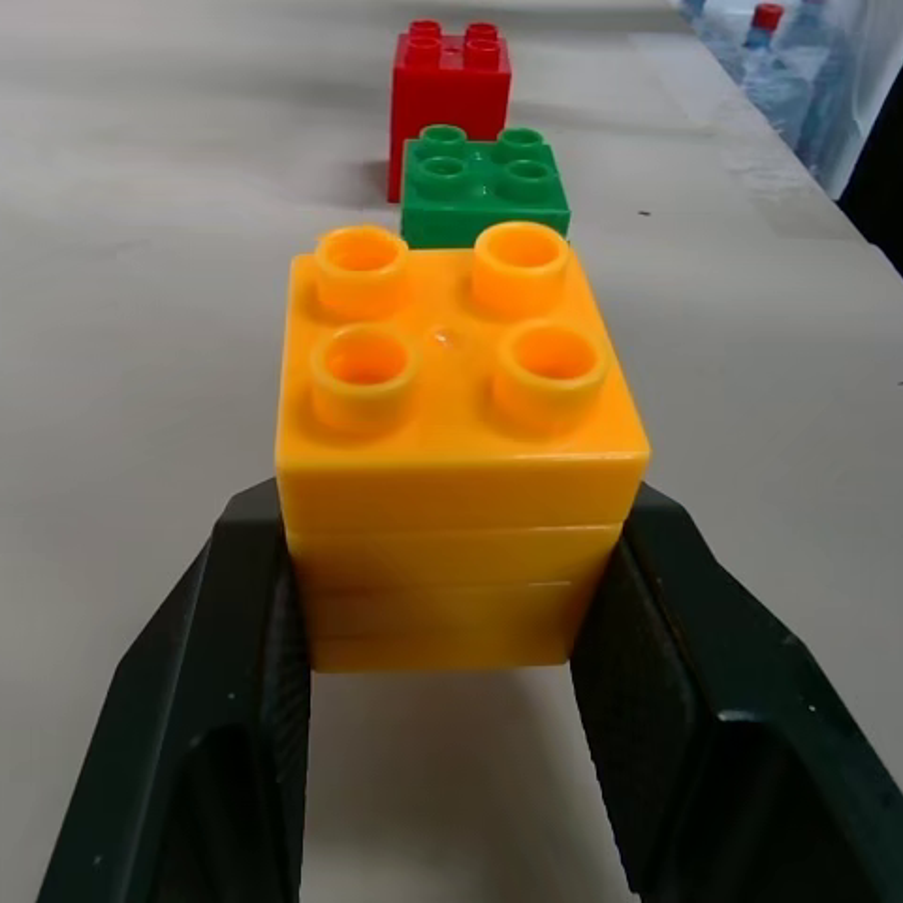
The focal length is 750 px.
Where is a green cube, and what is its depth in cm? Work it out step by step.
Location: (465, 187)
Edge pixels: (403, 186), (561, 186)
Span in the image = 561 - 403 = 158 px
Real span ≈ 3.1 cm
Depth = focal length · real span / span in the image = 750 · 3.1 / 158 = 14.7 cm
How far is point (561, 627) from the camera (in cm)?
8.2
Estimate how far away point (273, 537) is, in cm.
7.6
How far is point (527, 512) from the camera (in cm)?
6.9
